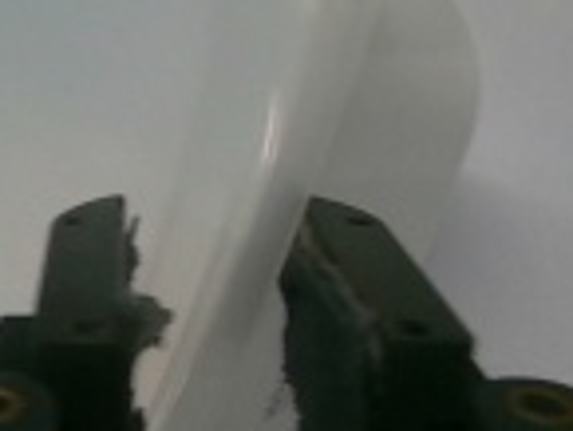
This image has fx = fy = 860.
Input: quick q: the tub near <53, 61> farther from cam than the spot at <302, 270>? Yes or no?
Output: yes
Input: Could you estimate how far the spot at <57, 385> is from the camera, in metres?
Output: The spot at <57, 385> lies at roughly 0.071 m from the camera.
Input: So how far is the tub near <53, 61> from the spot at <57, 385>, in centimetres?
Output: The tub near <53, 61> and the spot at <57, 385> sit about 7.5 cm from each other.
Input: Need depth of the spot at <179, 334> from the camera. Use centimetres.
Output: The z-distance from the camera to the spot at <179, 334> is 10.1 cm.
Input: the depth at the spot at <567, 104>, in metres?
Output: The camera is separated from the spot at <567, 104> by 0.190 m.
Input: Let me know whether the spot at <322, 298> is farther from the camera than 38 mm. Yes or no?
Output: yes
